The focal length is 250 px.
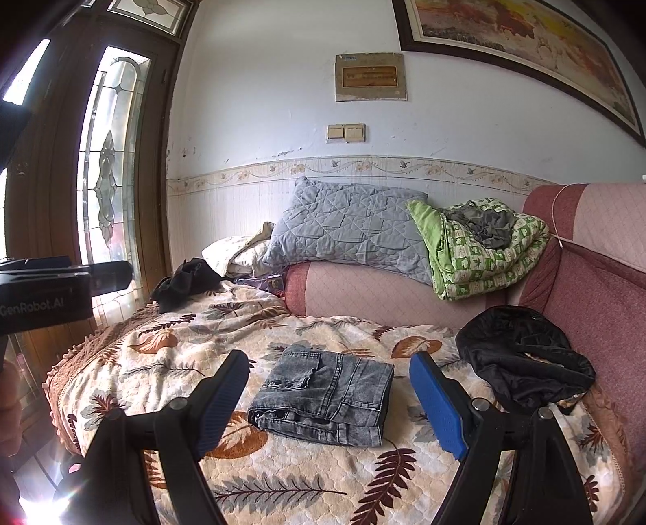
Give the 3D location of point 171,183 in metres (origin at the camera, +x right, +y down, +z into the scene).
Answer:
(-0.907, -0.498, 1.257)

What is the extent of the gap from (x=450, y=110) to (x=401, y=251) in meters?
0.738

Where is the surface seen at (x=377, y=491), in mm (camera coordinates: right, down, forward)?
(74, 310, 226)

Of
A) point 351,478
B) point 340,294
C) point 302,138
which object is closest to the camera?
point 351,478

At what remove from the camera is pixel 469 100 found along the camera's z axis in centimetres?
82.2

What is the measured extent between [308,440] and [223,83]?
1.644m

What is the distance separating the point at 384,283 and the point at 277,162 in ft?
2.500

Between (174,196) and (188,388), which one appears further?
(174,196)

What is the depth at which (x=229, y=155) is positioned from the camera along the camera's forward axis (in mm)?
1185

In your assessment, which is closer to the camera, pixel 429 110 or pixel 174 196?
pixel 429 110

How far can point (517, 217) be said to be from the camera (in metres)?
0.647

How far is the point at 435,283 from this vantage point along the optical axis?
69.9 cm

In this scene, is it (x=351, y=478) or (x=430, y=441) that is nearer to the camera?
(x=351, y=478)

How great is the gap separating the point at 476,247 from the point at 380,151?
59.4 centimetres

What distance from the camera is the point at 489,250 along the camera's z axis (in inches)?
24.89

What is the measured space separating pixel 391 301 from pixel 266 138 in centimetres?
95.7

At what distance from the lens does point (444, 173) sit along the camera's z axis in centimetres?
93.3

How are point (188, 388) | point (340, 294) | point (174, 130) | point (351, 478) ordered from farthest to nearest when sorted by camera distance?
point (174, 130), point (340, 294), point (188, 388), point (351, 478)

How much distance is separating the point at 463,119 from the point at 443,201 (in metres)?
0.418

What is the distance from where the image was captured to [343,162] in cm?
104.3

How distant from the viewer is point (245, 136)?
3.745ft

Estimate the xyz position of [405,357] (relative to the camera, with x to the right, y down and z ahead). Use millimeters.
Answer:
(209, 236, 574)

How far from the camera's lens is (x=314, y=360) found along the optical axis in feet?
1.574
